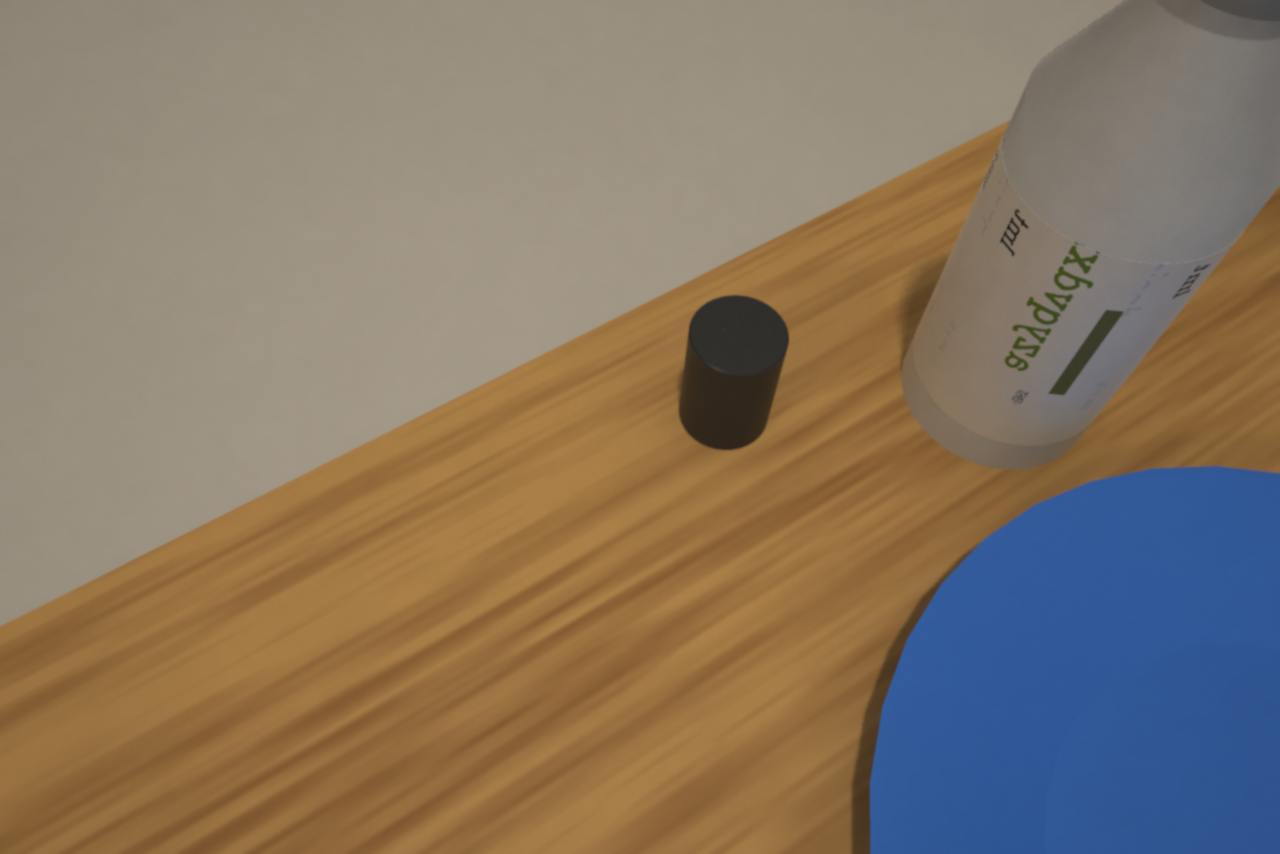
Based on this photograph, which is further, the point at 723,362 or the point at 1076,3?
the point at 1076,3

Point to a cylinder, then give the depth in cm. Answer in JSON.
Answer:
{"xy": [731, 371], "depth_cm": 28.2}

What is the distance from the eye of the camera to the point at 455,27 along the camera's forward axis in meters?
0.423

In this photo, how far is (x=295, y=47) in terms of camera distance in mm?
413

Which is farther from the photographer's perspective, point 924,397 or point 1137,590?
point 924,397

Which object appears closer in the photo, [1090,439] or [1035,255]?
[1035,255]

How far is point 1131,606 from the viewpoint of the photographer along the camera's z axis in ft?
0.936

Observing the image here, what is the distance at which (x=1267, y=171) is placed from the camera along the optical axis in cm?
22.0

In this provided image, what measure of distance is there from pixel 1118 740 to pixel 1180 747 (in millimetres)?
17

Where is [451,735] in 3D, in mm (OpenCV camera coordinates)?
(-50, 83, 268)

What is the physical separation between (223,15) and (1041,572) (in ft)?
1.262

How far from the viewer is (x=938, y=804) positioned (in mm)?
249

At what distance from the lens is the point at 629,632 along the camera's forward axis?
0.285m

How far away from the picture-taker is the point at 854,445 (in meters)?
0.321

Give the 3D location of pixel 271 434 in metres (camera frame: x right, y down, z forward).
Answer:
(-0.116, 0.002, 0.316)

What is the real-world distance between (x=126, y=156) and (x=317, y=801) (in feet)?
0.839

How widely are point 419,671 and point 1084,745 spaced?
0.181 m

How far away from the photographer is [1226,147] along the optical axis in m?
0.213
